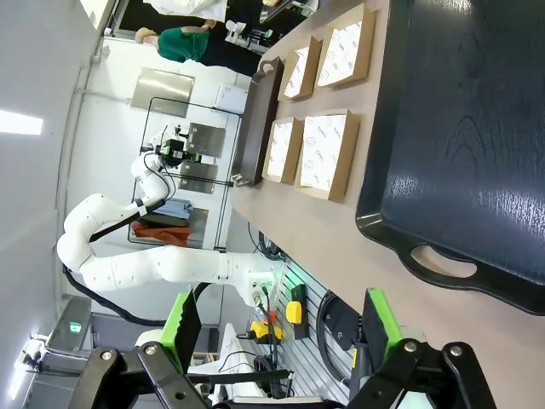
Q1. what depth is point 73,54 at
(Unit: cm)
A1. 268.3 centimetres.

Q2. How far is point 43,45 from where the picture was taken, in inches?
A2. 75.4 inches.

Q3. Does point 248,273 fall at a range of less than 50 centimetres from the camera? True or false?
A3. False.

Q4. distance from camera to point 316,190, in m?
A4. 0.518 metres.

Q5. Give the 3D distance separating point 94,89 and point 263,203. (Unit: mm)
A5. 3960 millimetres.

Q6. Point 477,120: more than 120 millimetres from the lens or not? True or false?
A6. True.

